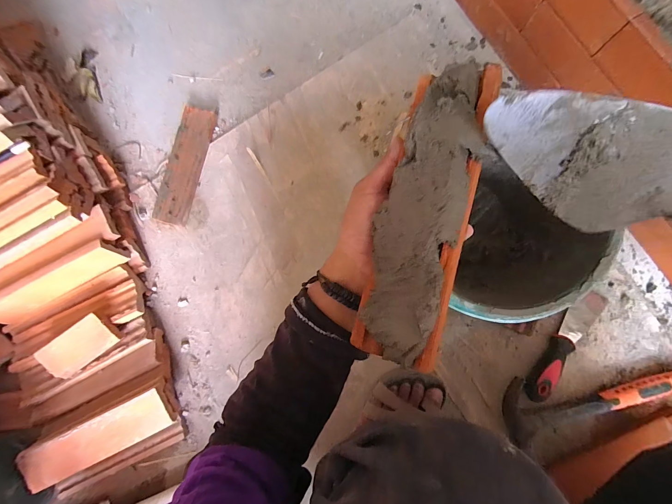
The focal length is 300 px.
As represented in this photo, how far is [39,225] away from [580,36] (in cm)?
82.0

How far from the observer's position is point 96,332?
467 mm

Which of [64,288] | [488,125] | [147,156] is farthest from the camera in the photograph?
[147,156]

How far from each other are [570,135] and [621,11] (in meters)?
0.358

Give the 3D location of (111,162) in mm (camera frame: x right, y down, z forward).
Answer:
(-416, -164, 560)

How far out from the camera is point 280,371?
0.890 feet

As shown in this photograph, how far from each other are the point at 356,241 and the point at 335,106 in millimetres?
416

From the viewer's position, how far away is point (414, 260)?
0.694 ft

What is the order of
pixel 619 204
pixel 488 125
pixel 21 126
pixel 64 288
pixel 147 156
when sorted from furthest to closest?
pixel 147 156, pixel 64 288, pixel 21 126, pixel 619 204, pixel 488 125

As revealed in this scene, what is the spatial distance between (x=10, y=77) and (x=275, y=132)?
1.340 feet

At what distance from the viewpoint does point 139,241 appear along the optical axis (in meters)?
0.553

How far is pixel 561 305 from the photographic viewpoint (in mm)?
333

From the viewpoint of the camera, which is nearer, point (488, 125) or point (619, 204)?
point (488, 125)

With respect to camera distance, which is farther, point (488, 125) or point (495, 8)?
point (495, 8)

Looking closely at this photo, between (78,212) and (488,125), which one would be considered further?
(78,212)

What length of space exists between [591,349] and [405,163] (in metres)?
0.488

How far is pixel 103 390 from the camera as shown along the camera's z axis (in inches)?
19.66

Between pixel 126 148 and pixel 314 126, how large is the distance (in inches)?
14.81

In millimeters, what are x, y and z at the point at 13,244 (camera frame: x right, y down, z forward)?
(-459, -11, 431)

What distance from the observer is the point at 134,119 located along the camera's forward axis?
604 mm

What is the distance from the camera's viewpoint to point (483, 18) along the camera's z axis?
0.550 metres

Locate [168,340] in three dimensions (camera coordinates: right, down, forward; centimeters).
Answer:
(-29.3, 15.3, 52.8)

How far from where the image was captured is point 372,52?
571mm
